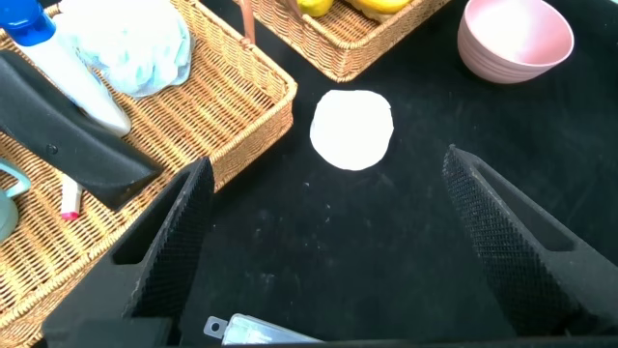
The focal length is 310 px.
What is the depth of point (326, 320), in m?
0.31
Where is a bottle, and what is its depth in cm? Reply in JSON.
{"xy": [26, 23], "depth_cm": 22.7}
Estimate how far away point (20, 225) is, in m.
0.32
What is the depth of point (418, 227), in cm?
35.9
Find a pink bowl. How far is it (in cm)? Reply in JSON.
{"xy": [516, 42], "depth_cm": 47.6}
